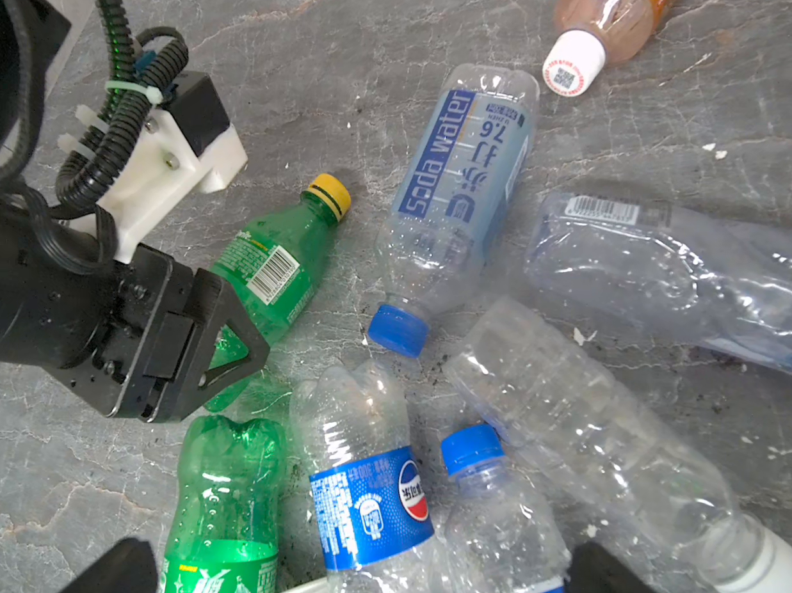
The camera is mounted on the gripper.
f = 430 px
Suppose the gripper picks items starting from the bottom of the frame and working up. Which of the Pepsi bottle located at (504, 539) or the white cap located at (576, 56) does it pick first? the Pepsi bottle
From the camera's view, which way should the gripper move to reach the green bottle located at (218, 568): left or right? left
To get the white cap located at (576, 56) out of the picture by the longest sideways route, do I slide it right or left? left
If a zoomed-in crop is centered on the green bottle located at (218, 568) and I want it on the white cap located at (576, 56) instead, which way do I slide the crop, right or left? right
